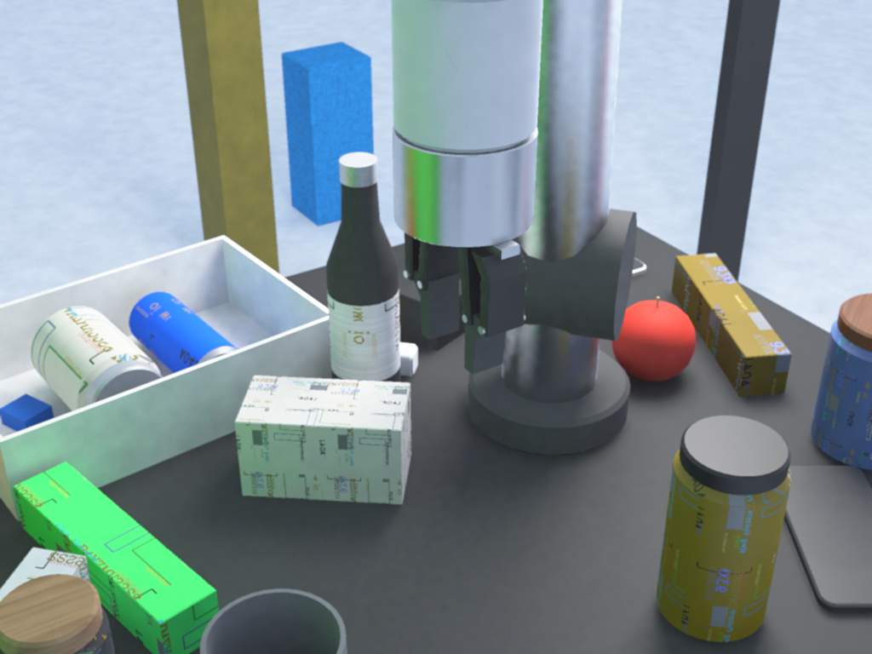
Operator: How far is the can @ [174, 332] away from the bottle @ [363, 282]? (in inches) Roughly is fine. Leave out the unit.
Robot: 8
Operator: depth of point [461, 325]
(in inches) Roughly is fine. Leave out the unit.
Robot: 45
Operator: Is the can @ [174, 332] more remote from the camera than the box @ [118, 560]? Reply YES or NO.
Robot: YES
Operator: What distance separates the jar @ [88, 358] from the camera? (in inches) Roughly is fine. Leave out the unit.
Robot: 38
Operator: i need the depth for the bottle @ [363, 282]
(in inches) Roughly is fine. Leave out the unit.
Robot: 37
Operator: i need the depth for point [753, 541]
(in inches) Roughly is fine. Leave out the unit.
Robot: 29
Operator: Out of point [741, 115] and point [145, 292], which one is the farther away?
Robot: point [741, 115]
